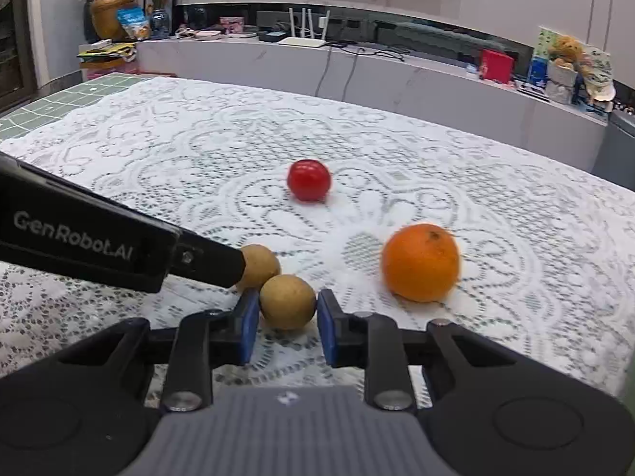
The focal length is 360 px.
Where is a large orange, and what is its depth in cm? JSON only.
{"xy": [421, 262], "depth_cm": 17.1}
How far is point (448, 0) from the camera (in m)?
1.29
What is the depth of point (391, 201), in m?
0.27
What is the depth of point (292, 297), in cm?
14.0
